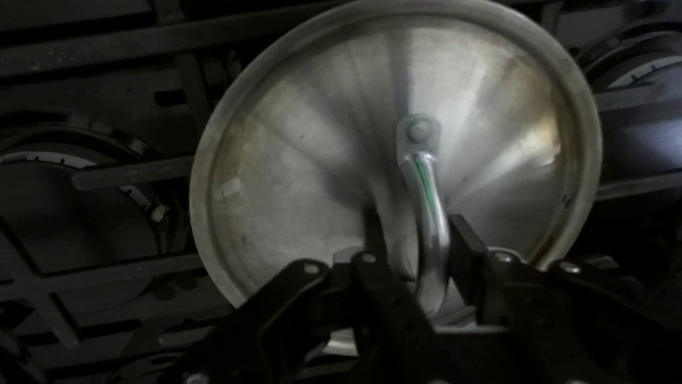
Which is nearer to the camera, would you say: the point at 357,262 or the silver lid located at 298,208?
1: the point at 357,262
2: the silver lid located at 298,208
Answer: 1
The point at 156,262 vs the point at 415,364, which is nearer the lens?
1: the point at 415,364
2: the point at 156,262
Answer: 1
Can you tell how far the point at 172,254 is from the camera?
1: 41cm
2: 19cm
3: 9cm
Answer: 2
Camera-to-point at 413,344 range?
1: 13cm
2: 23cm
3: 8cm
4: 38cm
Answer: 3
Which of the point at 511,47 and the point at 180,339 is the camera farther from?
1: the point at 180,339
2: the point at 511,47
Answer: 1
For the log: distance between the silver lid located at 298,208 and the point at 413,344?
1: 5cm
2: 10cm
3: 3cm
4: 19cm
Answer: 2
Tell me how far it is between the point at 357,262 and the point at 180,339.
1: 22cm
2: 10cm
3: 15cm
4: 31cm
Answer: 3
